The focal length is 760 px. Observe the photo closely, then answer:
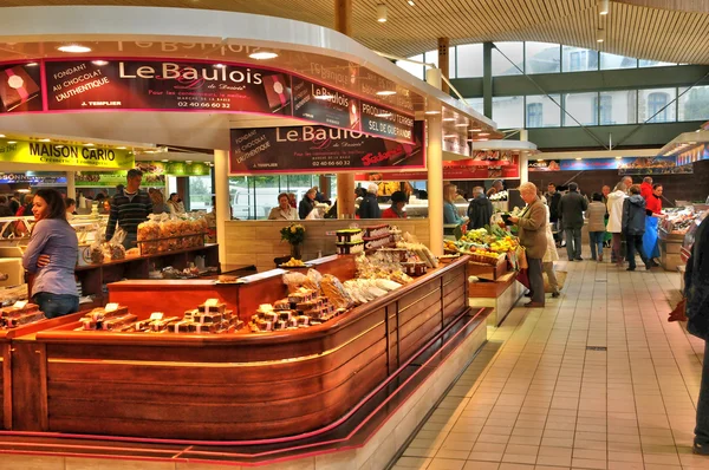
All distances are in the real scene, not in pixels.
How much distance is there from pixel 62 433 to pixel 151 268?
3.98 metres

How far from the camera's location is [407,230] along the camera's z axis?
9766mm

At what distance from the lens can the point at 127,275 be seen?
7.61 meters

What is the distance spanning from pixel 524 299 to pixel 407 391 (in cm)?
719

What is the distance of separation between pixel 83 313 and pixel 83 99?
158 cm

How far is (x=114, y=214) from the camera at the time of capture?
8.18m

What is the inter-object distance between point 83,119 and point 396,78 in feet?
12.1

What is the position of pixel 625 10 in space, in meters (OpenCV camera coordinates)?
(5.66, -4.70, 15.80)

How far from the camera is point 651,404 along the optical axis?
6.04m

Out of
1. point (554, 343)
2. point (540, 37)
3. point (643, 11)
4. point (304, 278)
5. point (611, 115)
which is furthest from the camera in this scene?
point (611, 115)

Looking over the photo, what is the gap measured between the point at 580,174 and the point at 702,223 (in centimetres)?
2327

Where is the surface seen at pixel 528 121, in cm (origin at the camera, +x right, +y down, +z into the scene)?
(645, -422, 2805)

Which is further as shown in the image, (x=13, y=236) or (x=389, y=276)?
(x=13, y=236)

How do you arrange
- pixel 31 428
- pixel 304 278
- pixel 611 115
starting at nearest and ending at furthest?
pixel 31 428 < pixel 304 278 < pixel 611 115

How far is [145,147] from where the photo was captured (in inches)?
516

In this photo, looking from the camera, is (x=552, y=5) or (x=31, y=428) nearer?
(x=31, y=428)

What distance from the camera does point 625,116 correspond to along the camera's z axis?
2692 cm

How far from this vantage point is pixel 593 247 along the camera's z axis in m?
17.8

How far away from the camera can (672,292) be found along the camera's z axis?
12.1m

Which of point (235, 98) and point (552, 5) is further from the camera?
point (552, 5)

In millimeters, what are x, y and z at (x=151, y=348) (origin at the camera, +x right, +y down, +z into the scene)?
(-1099, 618, 4109)

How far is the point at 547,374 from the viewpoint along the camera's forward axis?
7039 millimetres

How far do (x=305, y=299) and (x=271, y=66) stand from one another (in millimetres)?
2063
